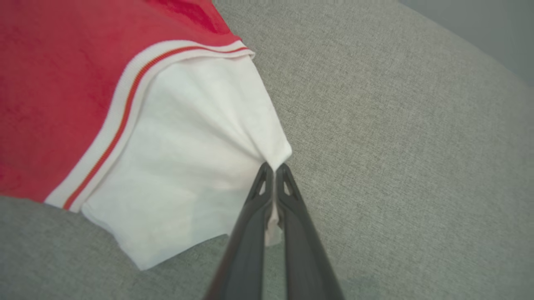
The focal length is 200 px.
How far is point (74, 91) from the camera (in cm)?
12.0
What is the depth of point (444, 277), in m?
0.138
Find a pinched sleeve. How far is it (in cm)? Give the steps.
Position in the image: (187, 166)
Opposite edges: (121, 248), (257, 71)
Apparent size = √((257 − 121)² + (248 − 71)²) = 223 px
True size ≈ 13.4 cm
Depth = focal length × true size / apparent size = 200 × 13.4 / 223 = 12.0 cm
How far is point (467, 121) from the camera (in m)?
0.171
